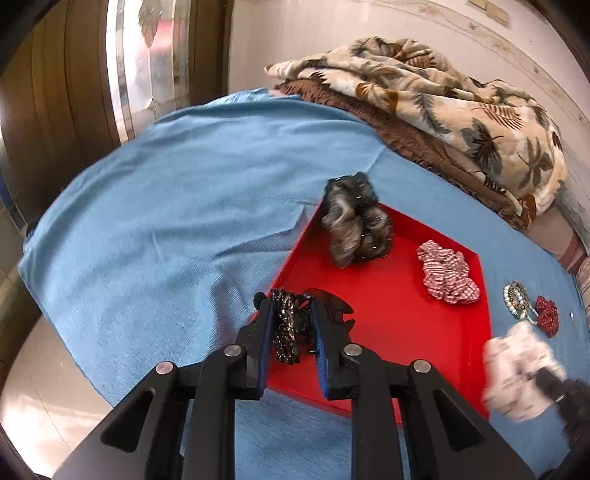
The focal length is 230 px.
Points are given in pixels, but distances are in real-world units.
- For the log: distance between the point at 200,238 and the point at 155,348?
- The point at 200,238 and the point at 155,348 are 12.1 cm apart.
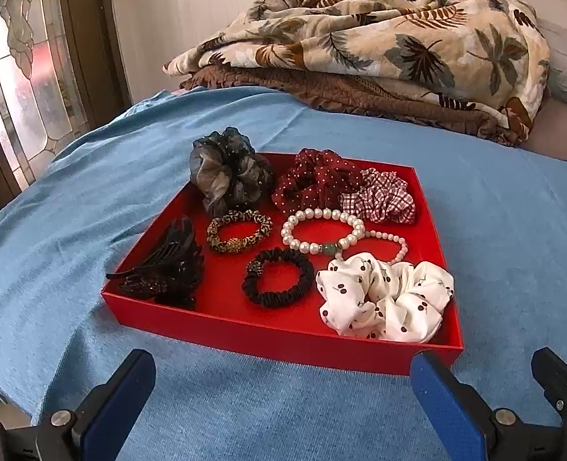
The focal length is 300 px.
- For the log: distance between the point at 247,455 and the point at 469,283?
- The point at 247,455 and the point at 469,283 are 21.8 cm apart.
